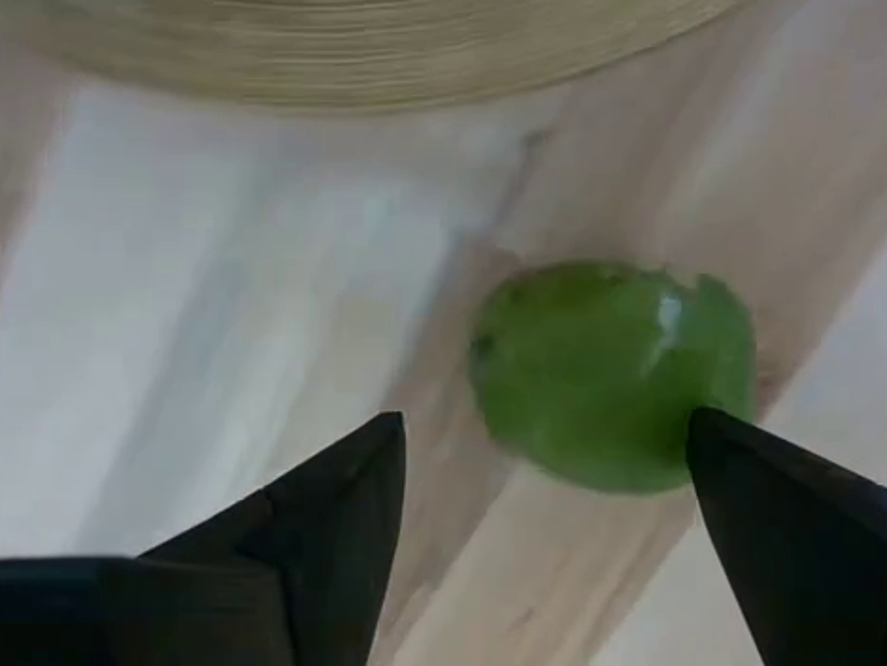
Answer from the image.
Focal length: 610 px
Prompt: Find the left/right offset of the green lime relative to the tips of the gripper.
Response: right by 0.5 inches

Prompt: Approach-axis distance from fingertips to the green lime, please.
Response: 0.3 inches

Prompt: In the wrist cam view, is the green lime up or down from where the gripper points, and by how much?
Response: up by 0.6 inches

